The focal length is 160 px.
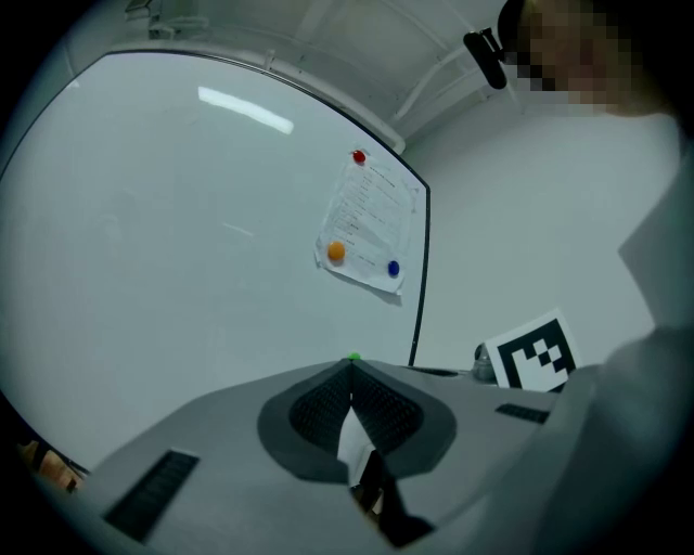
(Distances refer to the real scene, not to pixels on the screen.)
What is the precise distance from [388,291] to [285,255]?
0.643 feet

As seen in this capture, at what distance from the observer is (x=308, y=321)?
22.3 cm

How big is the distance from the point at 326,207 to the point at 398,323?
26.2 centimetres

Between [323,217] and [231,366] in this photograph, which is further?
[323,217]

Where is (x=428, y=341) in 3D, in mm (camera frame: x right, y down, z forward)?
(529, 417, 961)

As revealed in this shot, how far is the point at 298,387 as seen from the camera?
0.070 m

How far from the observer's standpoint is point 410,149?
1.643 meters

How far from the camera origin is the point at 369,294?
0.288 metres

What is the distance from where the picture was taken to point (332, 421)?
8.0 cm

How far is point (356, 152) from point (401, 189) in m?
0.147

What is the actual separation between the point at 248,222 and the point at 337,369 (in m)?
0.199

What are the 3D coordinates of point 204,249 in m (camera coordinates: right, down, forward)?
(-0.169, -0.033, 0.156)

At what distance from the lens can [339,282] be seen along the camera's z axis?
0.257 metres

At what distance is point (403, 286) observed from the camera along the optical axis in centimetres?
34.3

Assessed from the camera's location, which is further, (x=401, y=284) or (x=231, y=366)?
(x=401, y=284)

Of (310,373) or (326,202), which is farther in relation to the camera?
(326,202)

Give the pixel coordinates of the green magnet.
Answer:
(354, 355)

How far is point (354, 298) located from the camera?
0.884 feet
